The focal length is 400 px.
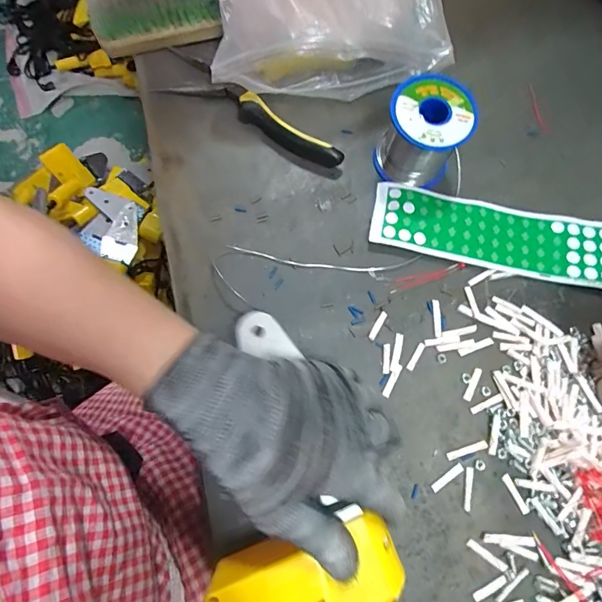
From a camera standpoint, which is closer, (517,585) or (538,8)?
(517,585)

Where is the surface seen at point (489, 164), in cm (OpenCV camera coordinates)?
(17.1, -12.4, 36.4)

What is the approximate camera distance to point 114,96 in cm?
135.7

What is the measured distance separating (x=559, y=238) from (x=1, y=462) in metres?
0.42

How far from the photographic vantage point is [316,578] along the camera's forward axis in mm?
235

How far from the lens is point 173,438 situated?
1.248 ft

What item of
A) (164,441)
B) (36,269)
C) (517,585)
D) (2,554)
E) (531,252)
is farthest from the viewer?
(164,441)

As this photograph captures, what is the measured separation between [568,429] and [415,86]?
11.04 inches

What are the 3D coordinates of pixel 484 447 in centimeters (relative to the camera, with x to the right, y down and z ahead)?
(13.6, 10.8, 30.2)

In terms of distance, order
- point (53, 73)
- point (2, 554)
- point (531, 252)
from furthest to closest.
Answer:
point (53, 73) → point (531, 252) → point (2, 554)

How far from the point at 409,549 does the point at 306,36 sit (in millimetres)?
387

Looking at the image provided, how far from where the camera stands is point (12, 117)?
135.2 centimetres

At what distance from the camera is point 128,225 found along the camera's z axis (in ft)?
2.91

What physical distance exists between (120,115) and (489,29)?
53.08 inches

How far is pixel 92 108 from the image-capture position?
1354 millimetres

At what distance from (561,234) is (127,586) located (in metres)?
0.42

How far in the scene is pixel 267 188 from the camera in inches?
13.85

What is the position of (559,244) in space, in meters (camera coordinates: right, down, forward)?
(0.222, -0.049, 0.346)

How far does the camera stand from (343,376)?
0.883 feet

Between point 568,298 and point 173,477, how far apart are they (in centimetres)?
36.6

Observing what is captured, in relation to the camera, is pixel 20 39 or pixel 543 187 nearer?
pixel 543 187

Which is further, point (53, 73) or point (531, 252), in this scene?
point (53, 73)

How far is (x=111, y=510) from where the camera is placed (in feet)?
0.88
